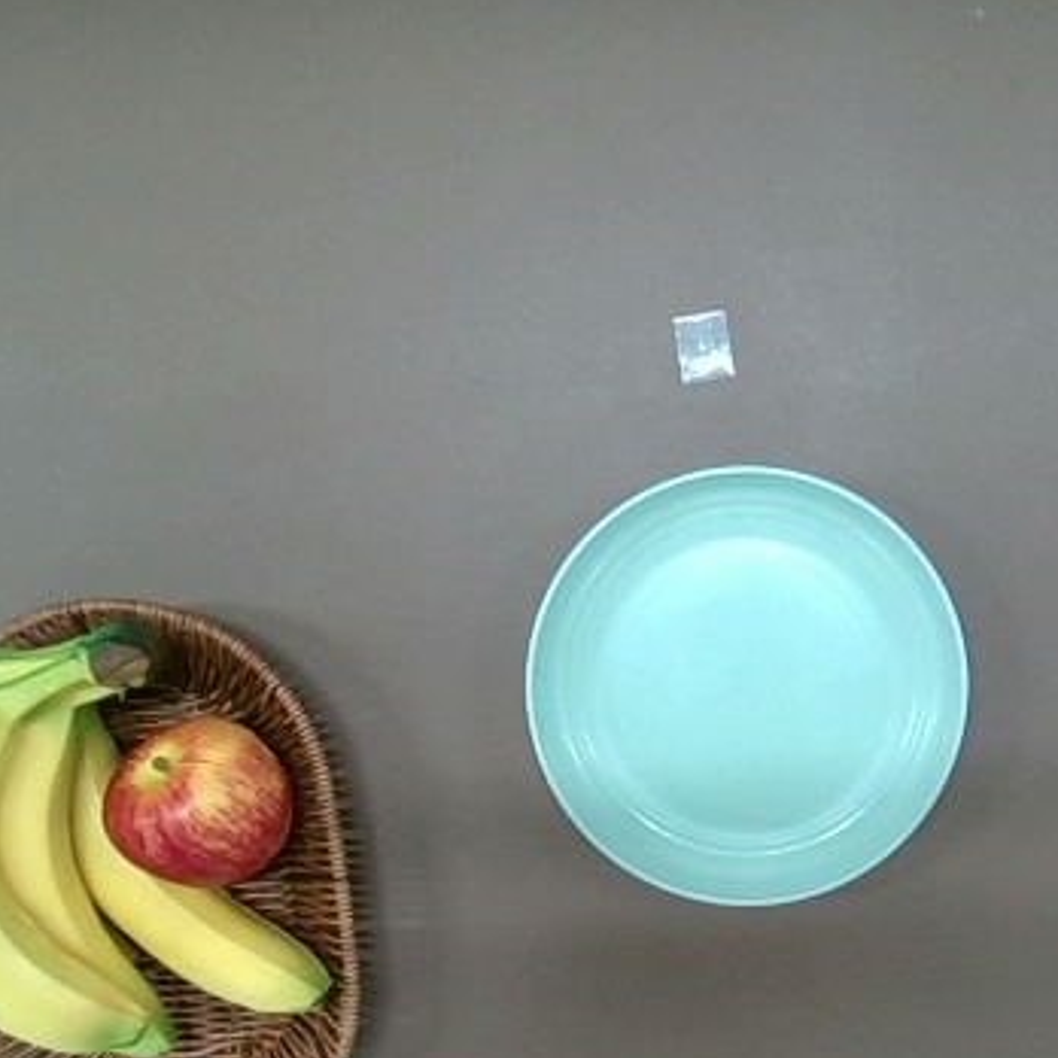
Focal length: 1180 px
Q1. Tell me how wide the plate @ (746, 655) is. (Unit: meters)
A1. 0.197 metres.

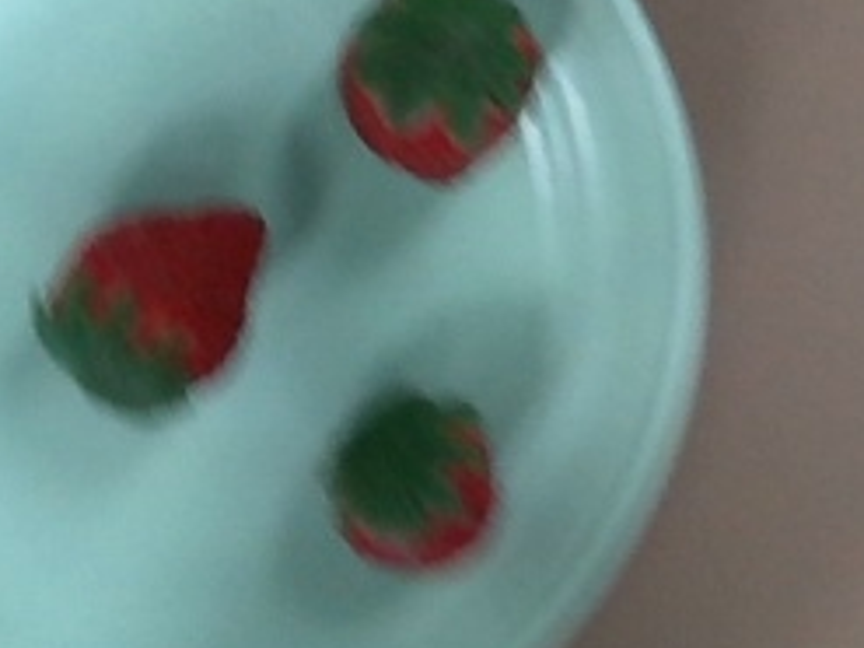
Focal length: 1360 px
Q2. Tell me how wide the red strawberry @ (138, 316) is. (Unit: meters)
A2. 0.028 metres.

